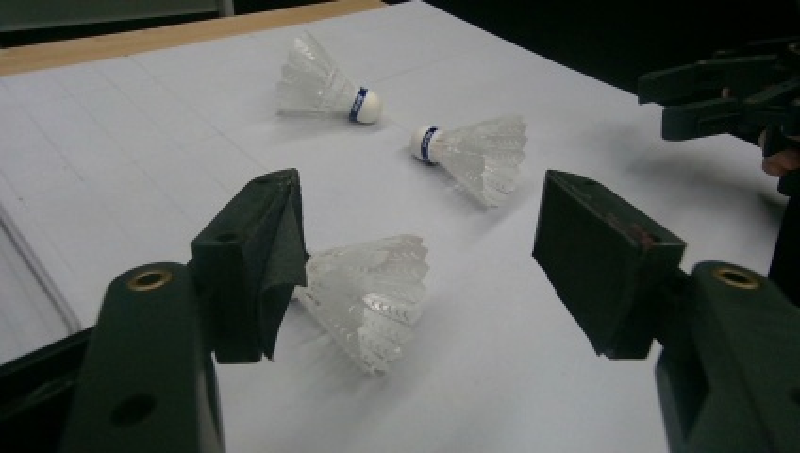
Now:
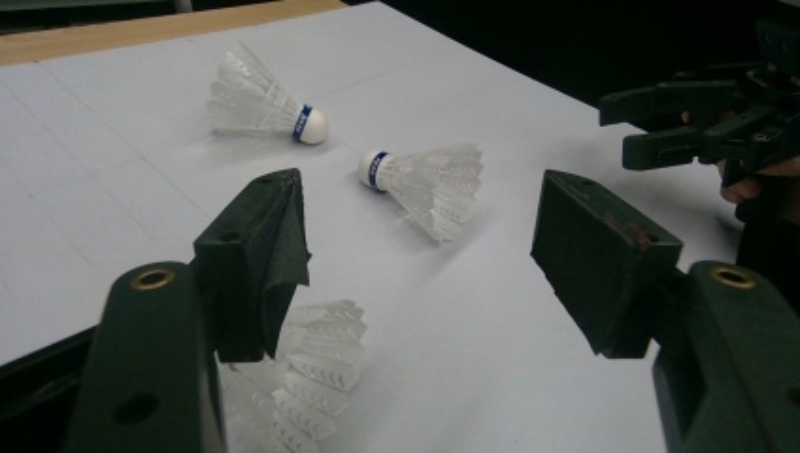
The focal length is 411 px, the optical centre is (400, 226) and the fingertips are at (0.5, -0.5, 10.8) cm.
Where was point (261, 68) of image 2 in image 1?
[323, 54]
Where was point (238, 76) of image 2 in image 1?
[305, 60]
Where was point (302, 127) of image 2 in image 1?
[359, 107]
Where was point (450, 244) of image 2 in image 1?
[496, 209]
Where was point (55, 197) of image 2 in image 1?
[153, 163]
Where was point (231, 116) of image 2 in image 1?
[296, 97]
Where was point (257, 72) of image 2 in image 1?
[320, 57]
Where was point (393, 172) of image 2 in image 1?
[444, 143]
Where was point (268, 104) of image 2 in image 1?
[329, 87]
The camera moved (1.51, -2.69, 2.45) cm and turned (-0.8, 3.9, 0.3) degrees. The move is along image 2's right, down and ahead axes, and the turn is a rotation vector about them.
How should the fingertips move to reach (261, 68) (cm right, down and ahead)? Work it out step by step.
Match in image 1: (323, 54)
Lens distortion: small
With the camera's turn undone = (323, 54) rotated by (0.8, -3.9, -0.3) degrees = (292, 45)
Shift in x = 292 - 261 = 31 px
Pixels from centre = 292 - 400 = -108 px
Depth = (focal length * move right - pixels from centre * move ahead) / shift = (411 * 1.51 - (-108) * 2.45) / 31 = (620.61 - (-264.6)) / 31 = 885.21 / 31 = 28.6 cm
Right of the camera: about -9.8 cm
Down from the camera: about -11.1 cm
From the fingertips = (right, down, depth) - fingertips = (-9.8, -11.1, 28.6) - (0.5, -0.5, 10.8) = (-10.3, -10.6, 17.8) cm
Between the fingers? no
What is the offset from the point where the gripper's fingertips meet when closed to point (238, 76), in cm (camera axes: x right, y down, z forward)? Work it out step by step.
Match in image 1: (305, 60)
Lens distortion: small
With the camera's turn undone = (305, 60) rotated by (0.8, -3.9, -0.3) degrees = (273, 51)
Shift in x = 273 - 238 = 35 px
Pixels from centre = 273 - 400 = -127 px
Depth = (focal length * move right - pixels from centre * move ahead) / shift = (411 * 1.51 - (-127) * 2.45) / 35 = (620.61 - (-311.15)) / 35 = 931.76 / 35 = 26.6 cm
Right of the camera = (x - centre x) * depth / focal length = (238 - 400) * 26.6 / 411 = -10.5 cm
Down from the camera = (y - centre y) * depth / focal length = (76 - 226) * 26.6 / 411 = -9.7 cm
From the fingertips = (right, down, depth) - fingertips = (-10.5, -9.7, 26.6) - (0.5, -0.5, 10.8) = (-11.0, -9.2, 15.8) cm
Between the fingers? no
